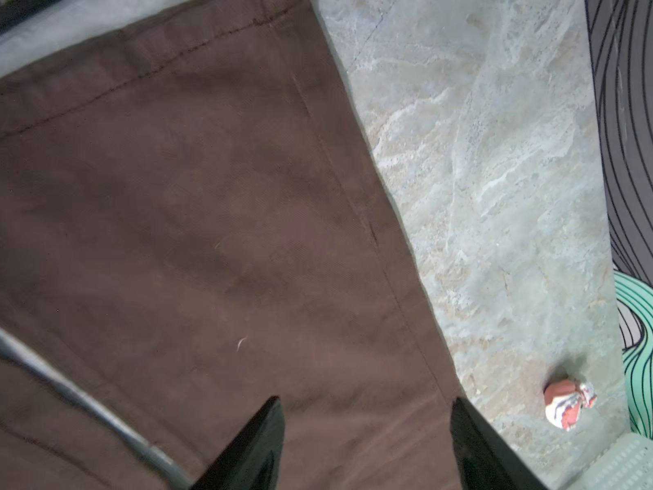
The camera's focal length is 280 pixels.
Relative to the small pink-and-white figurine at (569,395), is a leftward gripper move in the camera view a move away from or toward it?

Away from.

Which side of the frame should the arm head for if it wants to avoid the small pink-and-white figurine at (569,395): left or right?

Left.

